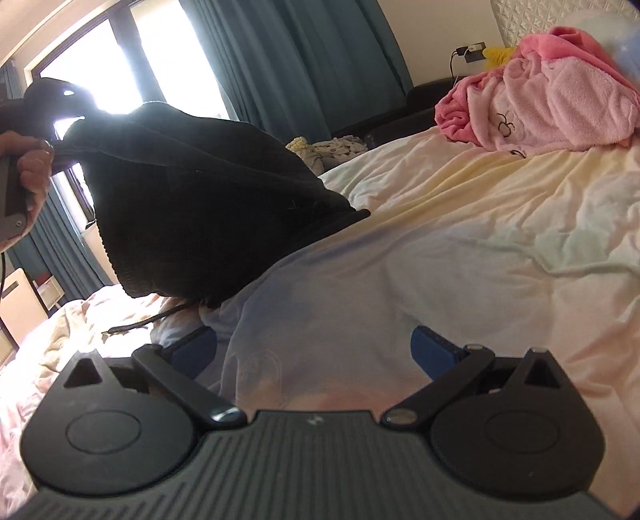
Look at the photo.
1. Could you check if the surface at (252, 323) is closer to the camera than 5 in? Answer yes or no.
No
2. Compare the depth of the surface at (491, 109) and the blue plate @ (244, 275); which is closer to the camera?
Not in this picture
3. From the camera, how far is the surface at (299, 224) (inches)? Digits only.
17.4
